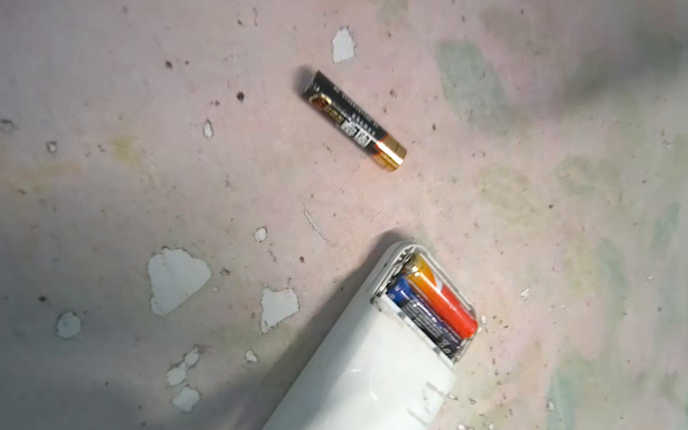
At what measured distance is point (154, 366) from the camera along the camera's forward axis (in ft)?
0.354

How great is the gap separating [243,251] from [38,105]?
0.068 meters

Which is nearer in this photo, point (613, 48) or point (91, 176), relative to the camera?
point (91, 176)

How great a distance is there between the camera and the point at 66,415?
0.096m

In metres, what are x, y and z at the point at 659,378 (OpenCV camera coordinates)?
(0.211, 0.102, 0.234)

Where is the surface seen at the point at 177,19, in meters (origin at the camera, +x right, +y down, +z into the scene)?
(-0.053, -0.056, 0.122)

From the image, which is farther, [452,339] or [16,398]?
[452,339]

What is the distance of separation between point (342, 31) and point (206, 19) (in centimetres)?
4.9

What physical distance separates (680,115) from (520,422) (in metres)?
0.215

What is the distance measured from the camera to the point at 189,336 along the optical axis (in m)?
0.113

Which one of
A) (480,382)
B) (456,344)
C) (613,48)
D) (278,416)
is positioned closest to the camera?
(278,416)

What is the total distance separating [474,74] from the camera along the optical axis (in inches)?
6.95

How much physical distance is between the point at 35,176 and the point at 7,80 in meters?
0.024

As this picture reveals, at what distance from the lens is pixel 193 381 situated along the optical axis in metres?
0.112

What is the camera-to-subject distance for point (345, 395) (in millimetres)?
119

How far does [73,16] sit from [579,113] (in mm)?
225

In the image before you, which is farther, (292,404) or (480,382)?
(480,382)

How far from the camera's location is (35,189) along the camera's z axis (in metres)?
0.101

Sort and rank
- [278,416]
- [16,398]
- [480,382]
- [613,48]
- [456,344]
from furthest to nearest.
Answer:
[613,48] → [480,382] → [456,344] → [278,416] → [16,398]

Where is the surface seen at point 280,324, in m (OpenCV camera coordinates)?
(-0.024, 0.038, 0.127)

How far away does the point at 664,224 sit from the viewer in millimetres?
242

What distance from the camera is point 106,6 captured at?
11.4 cm

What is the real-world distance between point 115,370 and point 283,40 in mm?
117
